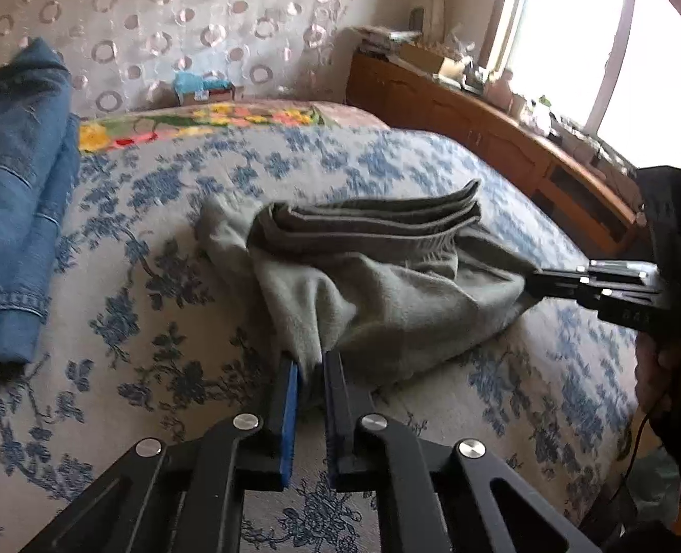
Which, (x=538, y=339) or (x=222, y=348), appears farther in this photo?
(x=538, y=339)

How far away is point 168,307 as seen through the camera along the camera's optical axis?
14.9cm

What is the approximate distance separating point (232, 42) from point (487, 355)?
1.943m

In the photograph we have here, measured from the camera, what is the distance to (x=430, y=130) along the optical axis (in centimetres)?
150.4

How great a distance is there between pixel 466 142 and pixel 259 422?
158.7 centimetres

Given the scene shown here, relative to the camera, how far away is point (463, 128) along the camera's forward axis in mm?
1339

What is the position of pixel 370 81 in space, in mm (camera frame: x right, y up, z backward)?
(214, 1230, -1722)

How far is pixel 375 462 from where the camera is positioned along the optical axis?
0.220 ft

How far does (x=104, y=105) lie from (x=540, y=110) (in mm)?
2269

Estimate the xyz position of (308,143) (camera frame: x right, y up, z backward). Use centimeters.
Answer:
(-3.3, 14.6, -32.4)

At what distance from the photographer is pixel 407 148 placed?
385 millimetres

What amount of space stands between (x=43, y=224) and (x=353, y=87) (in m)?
2.148

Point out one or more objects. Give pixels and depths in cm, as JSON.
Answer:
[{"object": "low wooden cabinet", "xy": [498, 120], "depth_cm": 116.4}]

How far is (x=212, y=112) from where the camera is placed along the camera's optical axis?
97.7cm

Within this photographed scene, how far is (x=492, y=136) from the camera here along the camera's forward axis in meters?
1.220

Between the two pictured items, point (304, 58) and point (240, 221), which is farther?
point (304, 58)

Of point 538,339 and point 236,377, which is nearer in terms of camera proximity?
point 236,377

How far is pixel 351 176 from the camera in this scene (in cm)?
28.8
